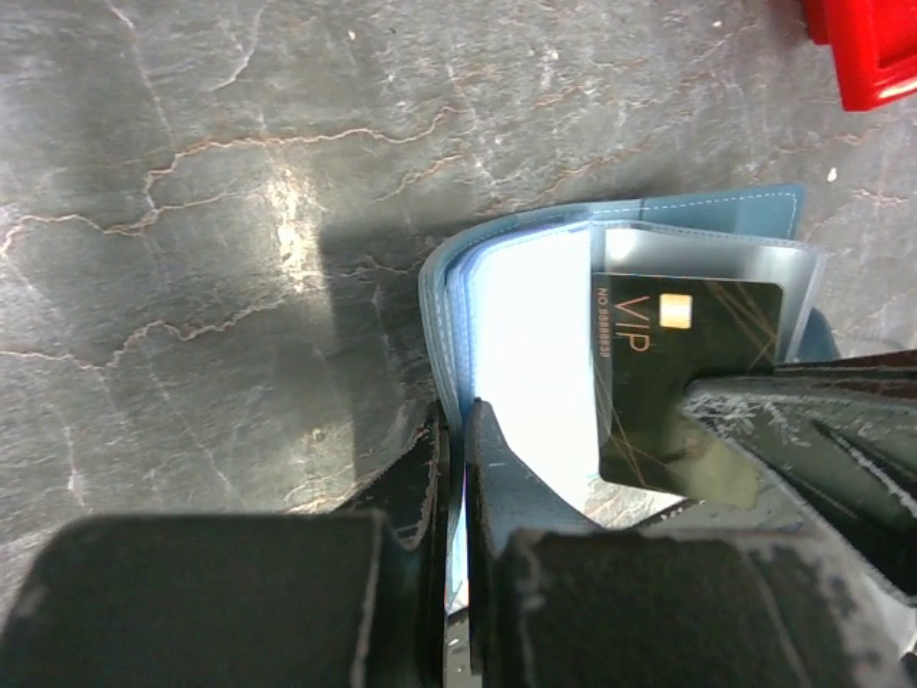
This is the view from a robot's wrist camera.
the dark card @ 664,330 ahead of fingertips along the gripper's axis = 3 centimetres
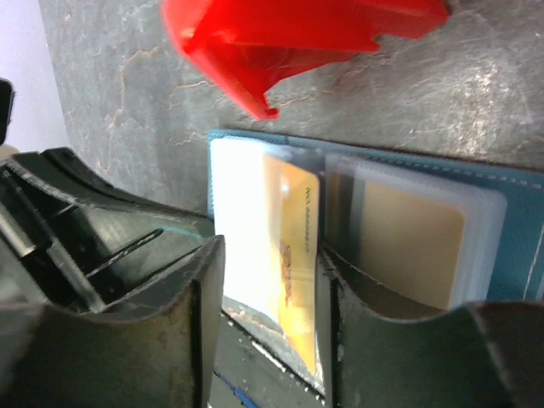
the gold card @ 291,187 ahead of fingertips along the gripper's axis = 1 centimetre
